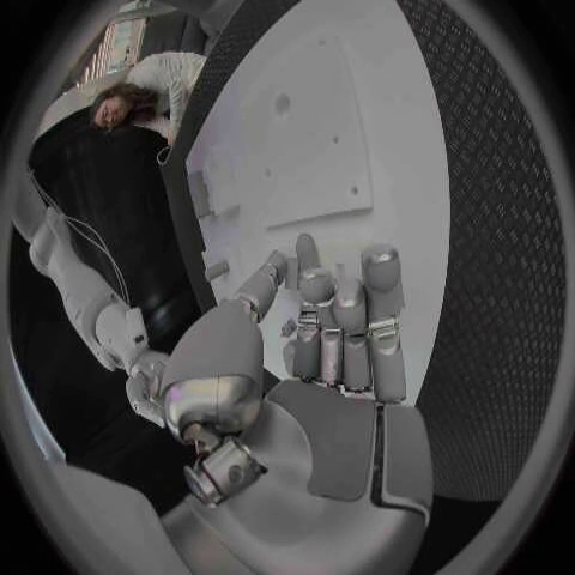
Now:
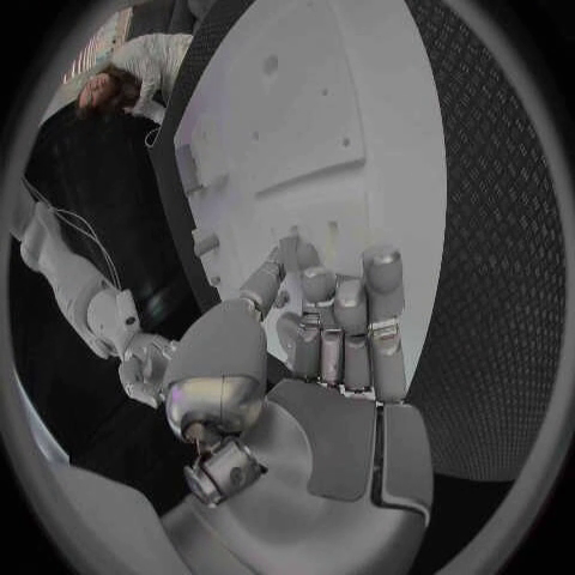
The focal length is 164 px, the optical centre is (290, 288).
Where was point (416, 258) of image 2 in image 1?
[417, 298]
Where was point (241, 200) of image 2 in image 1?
[252, 232]
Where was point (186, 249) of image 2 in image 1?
[195, 270]
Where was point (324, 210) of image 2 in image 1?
[331, 251]
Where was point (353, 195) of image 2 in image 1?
[360, 240]
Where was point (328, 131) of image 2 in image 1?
[338, 177]
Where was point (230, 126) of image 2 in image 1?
[242, 159]
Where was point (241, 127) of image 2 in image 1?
[253, 162]
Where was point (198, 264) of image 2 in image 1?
[207, 287]
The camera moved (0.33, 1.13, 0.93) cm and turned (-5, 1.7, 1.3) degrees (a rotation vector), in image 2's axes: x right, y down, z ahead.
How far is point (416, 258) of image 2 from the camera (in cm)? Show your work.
In image 1: (417, 298)
Lens distortion: too large to triangulate
Estimated depth ≈ 9.0 cm
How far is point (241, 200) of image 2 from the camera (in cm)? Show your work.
In image 1: (252, 232)
Lens distortion: too large to triangulate
Estimated depth ≈ 17.6 cm
